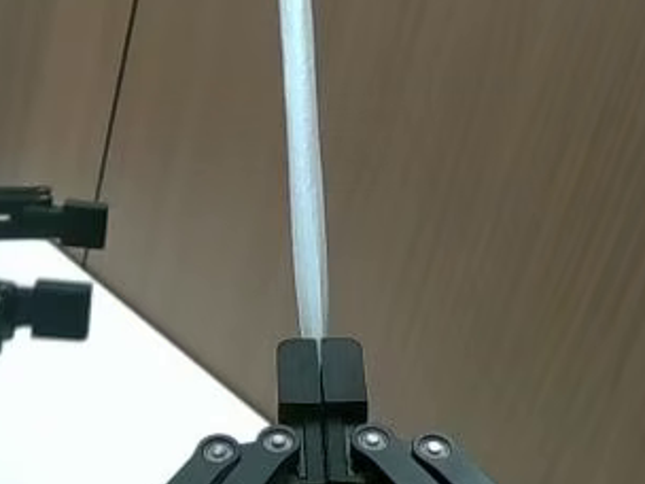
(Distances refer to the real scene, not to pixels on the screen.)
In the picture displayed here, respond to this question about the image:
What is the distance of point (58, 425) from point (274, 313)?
155 mm

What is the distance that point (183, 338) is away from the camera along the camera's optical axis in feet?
2.070

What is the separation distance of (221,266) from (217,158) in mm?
77

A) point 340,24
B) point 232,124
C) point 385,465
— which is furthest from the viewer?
point 232,124

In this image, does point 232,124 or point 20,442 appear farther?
point 232,124

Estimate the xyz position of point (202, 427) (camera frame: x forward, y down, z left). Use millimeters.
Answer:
(549, 120, 79)

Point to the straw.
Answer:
[302,139]

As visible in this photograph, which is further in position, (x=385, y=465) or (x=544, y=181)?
(x=544, y=181)

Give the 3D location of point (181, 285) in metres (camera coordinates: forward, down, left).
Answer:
(0.623, 0.032, 0.106)

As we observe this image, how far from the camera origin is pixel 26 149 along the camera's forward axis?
2.409 ft

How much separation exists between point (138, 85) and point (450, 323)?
1.005 ft

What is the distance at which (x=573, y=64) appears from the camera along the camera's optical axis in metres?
0.412

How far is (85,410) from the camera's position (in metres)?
0.532

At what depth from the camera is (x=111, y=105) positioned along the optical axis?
2.127 ft

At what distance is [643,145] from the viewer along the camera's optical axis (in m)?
0.396

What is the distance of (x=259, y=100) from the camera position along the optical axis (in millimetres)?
548

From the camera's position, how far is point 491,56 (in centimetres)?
43.9

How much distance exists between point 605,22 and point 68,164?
46.1cm
